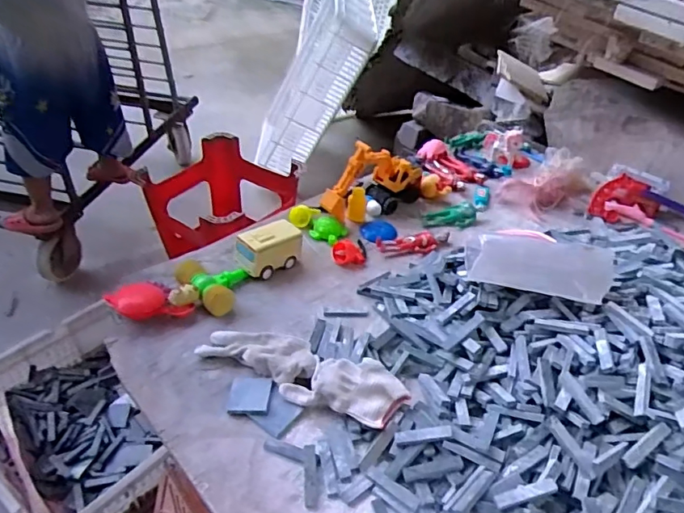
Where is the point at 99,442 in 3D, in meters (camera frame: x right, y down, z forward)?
(-0.425, 0.326, 0.919)

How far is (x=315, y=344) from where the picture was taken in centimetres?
68.5

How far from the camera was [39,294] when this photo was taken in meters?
1.05

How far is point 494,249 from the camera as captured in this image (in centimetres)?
69.2

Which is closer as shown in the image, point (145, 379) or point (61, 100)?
point (145, 379)

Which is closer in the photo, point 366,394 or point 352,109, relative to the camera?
point 366,394

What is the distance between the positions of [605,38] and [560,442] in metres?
0.75

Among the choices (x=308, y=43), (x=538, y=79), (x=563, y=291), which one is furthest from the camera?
(x=308, y=43)

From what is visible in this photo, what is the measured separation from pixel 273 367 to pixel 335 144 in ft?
4.49

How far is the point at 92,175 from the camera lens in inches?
43.47

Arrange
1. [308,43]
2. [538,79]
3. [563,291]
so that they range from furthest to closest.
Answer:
1. [308,43]
2. [538,79]
3. [563,291]

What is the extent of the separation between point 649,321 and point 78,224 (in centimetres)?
104.6

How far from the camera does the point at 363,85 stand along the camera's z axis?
5.881 ft

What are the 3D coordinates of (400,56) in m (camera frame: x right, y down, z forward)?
(0.159, -0.539, 1.441)

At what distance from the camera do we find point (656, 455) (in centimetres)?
56.1

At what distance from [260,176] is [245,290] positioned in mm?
688

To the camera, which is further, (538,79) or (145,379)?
(538,79)

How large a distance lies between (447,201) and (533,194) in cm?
16.0

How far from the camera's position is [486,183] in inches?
40.03

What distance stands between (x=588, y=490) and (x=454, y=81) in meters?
1.10

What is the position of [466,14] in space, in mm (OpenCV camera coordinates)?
(308, -598, 1318)

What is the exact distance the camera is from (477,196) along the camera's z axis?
0.99 meters

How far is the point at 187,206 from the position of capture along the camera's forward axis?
125.9 cm
